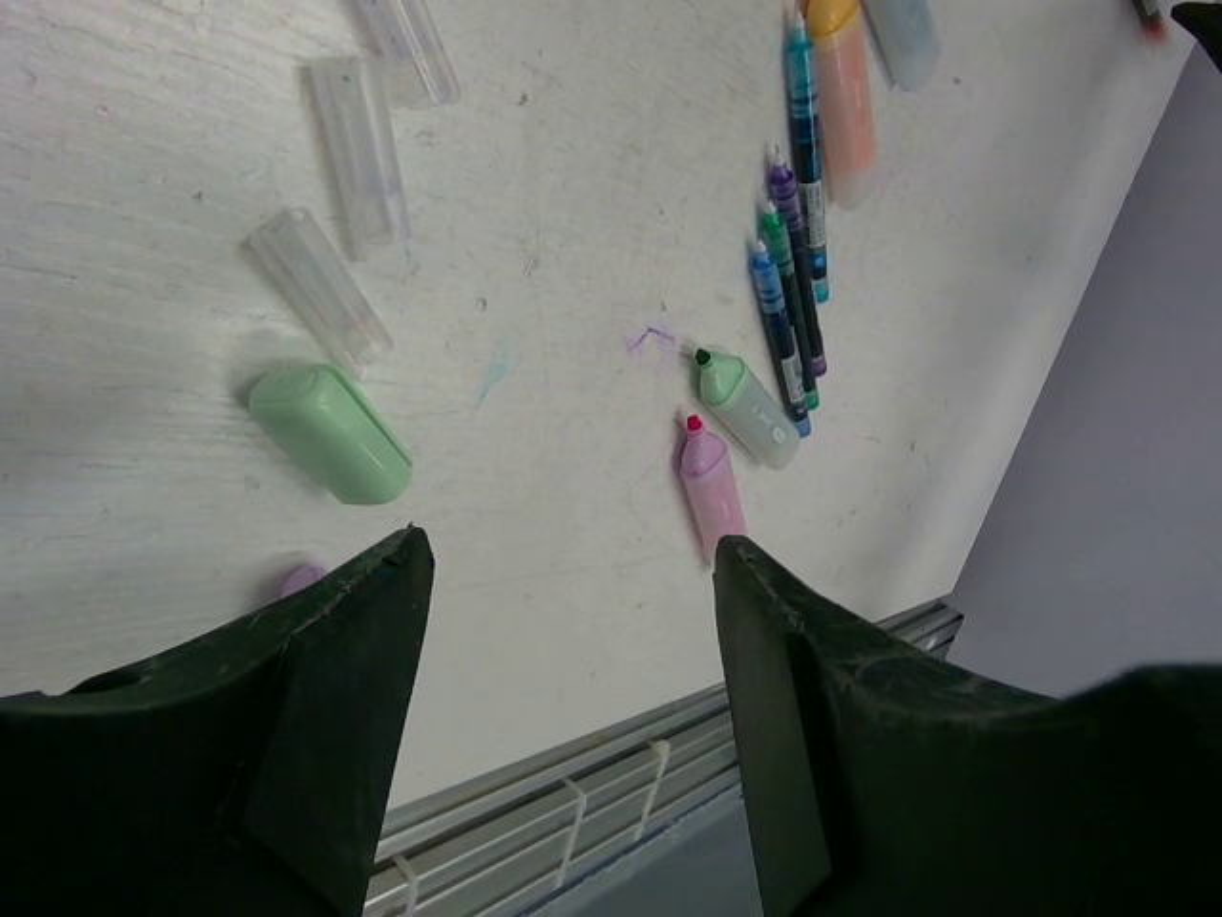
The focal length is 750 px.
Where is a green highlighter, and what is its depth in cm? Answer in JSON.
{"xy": [312, 409], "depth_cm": 17.0}
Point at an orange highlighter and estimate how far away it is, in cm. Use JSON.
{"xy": [837, 75], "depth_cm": 27.3}
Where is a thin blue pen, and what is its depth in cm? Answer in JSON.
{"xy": [783, 344], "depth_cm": 32.7}
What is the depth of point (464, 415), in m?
0.228
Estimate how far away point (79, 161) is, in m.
0.139
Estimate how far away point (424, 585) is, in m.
0.147
